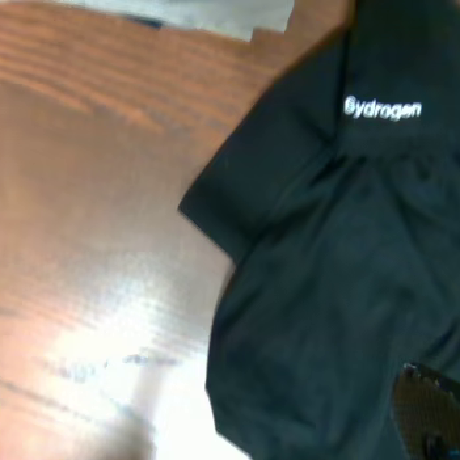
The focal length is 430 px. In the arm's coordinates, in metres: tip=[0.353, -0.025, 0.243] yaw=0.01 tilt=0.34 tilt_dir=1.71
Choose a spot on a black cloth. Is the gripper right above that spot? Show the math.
Black cloth: pixel (406, 220)
Spot straight below the gripper: (205, 239)
Error right in the image ≈ 0.155 m
Error up in the image ≈ 0.019 m
Image right, in the arm's axes = (cos(yaw), sin(yaw)) = (cos(0.01), sin(0.01)) = (1.000, 0.010)
Image up, in the arm's axes = (-sin(yaw), cos(yaw)) = (-0.010, 1.000)
Move = error right × image right + error up × image up = 0.155 × (1.000, 0.010) + 0.019 × (-0.010, 1.000) = (0.155, 0.021) m
New position = tip + move = (0.353, -0.025) + (0.155, 0.021) = (0.508, -0.004) m
Length of the move = √(0.155² + 0.021²) = 0.156 m
Lined up (within 0.02 m)? 0.156 ≥ 0.02, so no
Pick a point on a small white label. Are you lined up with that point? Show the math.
Small white label: pixel (395, 112)
Spot straight below the gripper: (205, 239)
Error right in the image ≈ 0.127 m
Error up in the image ≈ 0.096 m
Image right, in the arm's axes = (cos(yaw), sin(yaw)) = (cos(0.01), sin(0.01)) = (1.000, 0.010)
Image up, in the arm's axes = (-sin(yaw), cos(yaw)) = (-0.010, 1.000)
Move = error right × image right + error up × image up = 0.127 × (1.000, 0.010) + 0.096 × (-0.010, 1.000) = (0.126, 0.097) m
New position = tip + move = (0.353, -0.025) + (0.126, 0.097) = (0.479, 0.072) m
Length of the move = √(0.126² + 0.097²) = 0.159 m
Lined up (within 0.02 m)? 0.159 ≥ 0.02, so no
